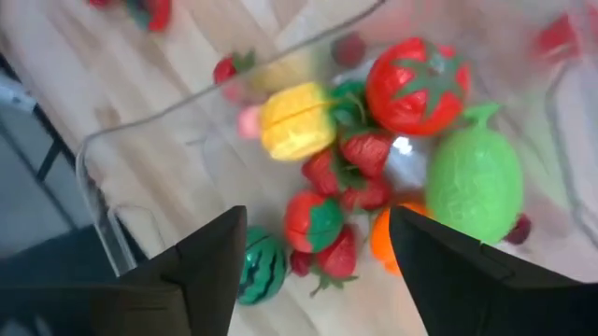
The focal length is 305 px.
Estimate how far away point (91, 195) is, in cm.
37.9
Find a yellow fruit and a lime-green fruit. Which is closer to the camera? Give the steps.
Yellow fruit: pixel (296, 119), depth: about 19.6 cm
Lime-green fruit: pixel (476, 182), depth: about 16.1 cm
Compare the depths: 16.1 < 19.6
Closer: lime-green fruit
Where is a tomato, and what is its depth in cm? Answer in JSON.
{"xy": [416, 85], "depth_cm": 15.7}
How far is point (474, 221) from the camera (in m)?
0.164
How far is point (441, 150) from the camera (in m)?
0.178
